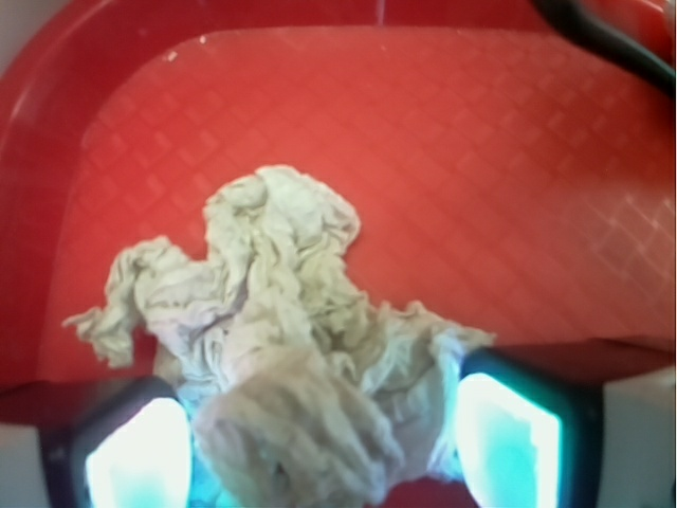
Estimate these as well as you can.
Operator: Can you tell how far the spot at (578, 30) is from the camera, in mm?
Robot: About 84 mm.
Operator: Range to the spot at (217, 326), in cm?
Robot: About 6.7 cm.
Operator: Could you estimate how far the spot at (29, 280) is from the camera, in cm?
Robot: About 6.9 cm.
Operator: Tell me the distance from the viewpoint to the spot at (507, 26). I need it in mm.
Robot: About 85 mm.
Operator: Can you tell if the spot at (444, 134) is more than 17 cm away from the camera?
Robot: No.
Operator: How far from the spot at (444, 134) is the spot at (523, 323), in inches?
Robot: About 1.7 in.
